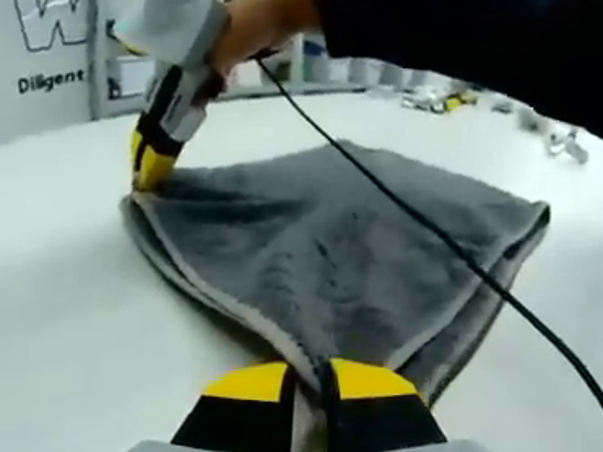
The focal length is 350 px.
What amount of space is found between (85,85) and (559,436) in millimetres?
2813

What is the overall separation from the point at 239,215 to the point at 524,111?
1.134 metres

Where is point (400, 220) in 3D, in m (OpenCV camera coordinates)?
(0.081, -0.004, 0.276)

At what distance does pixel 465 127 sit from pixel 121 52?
2.445 metres

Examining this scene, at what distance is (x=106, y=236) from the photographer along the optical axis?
10.71 inches

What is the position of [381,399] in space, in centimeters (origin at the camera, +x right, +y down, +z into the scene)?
(2.2, 4.9, 8.8)

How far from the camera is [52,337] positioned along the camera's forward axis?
16.0 centimetres

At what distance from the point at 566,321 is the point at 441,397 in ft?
0.397

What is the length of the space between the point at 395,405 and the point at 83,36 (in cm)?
278.7

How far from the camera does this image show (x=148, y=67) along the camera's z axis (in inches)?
79.34

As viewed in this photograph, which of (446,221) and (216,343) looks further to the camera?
(446,221)

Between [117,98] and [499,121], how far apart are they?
2199 millimetres

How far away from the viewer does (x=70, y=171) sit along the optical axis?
1.442 feet

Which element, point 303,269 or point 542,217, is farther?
point 542,217

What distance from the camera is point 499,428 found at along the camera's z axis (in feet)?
0.393

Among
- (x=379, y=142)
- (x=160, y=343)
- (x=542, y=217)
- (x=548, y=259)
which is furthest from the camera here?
(x=379, y=142)

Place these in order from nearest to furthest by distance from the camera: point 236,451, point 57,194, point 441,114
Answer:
point 236,451 < point 57,194 < point 441,114

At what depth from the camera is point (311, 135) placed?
64.3cm

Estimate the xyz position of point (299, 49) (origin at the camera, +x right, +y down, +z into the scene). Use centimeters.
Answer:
(-1.6, -137.9, 246.1)

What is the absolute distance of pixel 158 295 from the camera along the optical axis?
20.9 centimetres

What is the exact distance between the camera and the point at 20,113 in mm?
1746

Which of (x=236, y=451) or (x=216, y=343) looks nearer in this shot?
(x=236, y=451)

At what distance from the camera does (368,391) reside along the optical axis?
9.2 cm
